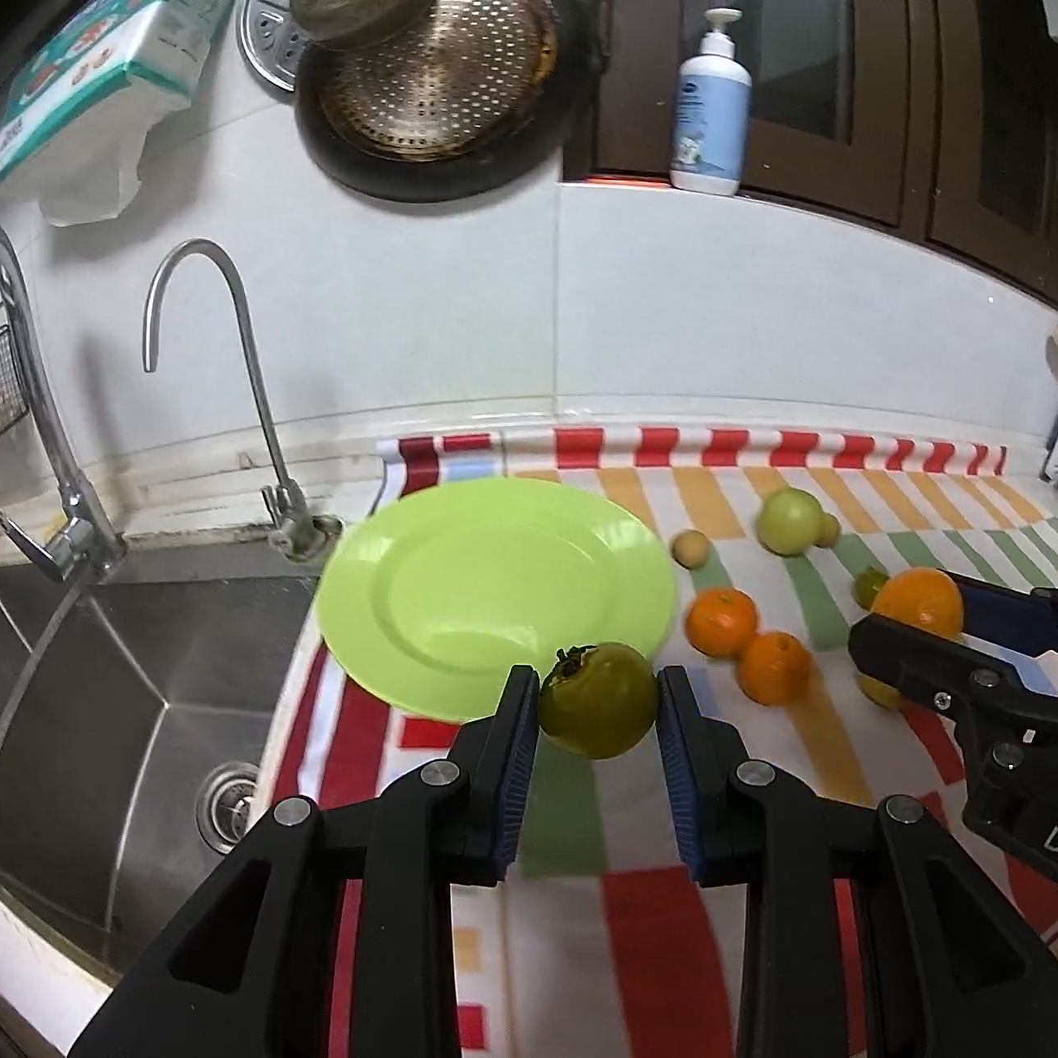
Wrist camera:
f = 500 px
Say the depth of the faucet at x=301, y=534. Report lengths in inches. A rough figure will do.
14
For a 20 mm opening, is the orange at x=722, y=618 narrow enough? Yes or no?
No.
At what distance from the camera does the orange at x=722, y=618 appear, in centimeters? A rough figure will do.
26
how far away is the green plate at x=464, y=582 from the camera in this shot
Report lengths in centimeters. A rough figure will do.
31
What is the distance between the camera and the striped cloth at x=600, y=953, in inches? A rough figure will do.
6
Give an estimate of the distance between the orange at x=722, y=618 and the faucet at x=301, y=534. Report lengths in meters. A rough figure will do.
0.32
